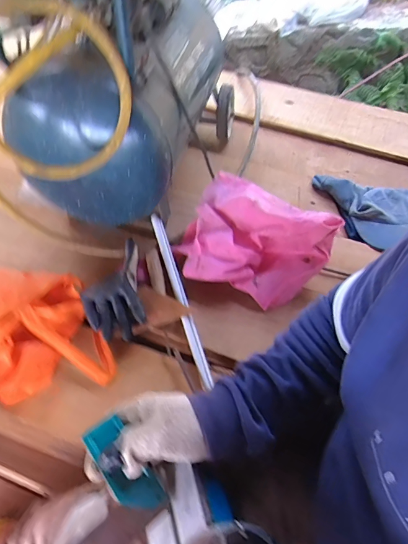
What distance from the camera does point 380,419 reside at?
11.60 inches

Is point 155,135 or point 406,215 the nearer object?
point 155,135

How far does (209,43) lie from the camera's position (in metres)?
0.905

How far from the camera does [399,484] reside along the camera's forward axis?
0.271m

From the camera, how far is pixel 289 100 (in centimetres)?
117.0

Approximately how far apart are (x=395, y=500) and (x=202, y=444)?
17.3 cm

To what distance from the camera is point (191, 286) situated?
2.373 ft

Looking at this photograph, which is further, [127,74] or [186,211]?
[186,211]

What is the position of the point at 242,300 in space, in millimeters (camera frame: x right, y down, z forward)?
(75, 55, 721)

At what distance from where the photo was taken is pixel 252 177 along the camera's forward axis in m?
1.035

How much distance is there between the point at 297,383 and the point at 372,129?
927 millimetres

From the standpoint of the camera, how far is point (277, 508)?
419mm

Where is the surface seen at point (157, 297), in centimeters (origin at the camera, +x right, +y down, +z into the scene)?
(-8.8, 4.8, 70.4)

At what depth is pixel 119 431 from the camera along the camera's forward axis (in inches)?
15.22

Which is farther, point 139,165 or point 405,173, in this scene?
point 405,173

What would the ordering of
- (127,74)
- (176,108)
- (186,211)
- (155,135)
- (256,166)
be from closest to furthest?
1. (127,74)
2. (155,135)
3. (176,108)
4. (186,211)
5. (256,166)

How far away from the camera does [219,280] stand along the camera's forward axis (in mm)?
712

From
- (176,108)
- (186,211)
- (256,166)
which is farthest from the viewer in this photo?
(256,166)

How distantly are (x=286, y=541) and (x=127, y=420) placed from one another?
22.2 centimetres

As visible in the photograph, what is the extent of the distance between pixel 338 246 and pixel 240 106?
65.7 cm

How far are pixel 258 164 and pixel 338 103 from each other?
0.364 m

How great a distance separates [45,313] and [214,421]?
41.3cm

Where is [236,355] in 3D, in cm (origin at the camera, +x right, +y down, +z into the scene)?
(5.9, 15.2, 67.4)
